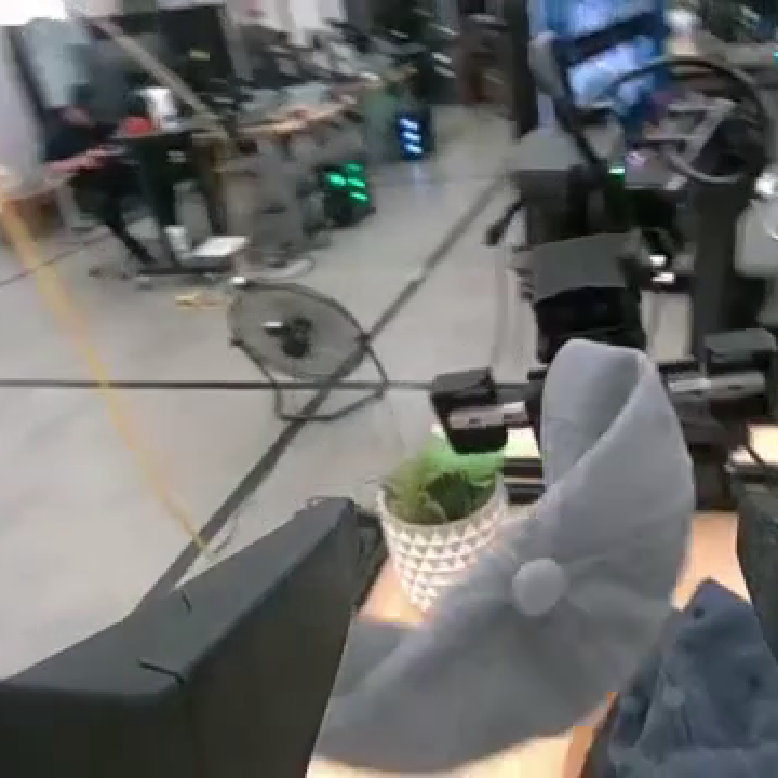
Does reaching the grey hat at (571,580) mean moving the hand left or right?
Right.

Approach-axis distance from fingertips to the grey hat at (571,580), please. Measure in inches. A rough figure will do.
The grey hat at (571,580) is 3in ahead.

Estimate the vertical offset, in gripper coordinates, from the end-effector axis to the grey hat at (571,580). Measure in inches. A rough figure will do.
It's 3in down.

